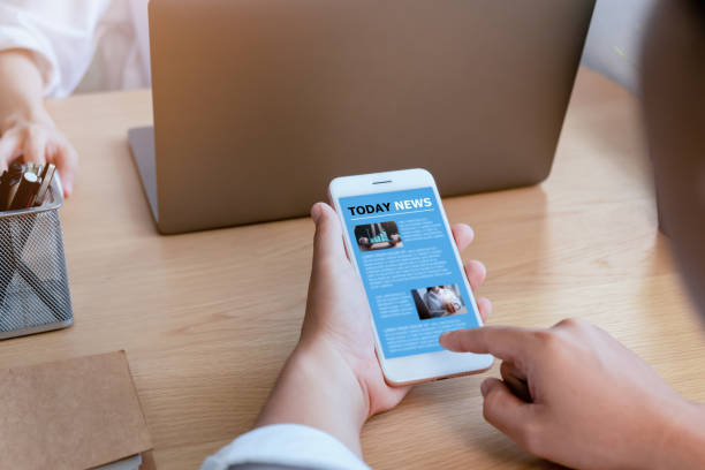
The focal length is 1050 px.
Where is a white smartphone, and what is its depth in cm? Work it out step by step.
Position in the image: (408, 273)
Edges: (376, 174), (440, 377)
Size in the image = √((440 − 376)² + (377 − 174)²) = 213 px
Actual size ≈ 12.8 cm
Distance = focal length × actual size / size in the image = 1050 × 12.8 / 213 = 63.1 cm
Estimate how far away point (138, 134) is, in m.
0.81
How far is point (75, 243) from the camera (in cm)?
69.6
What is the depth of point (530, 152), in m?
0.75
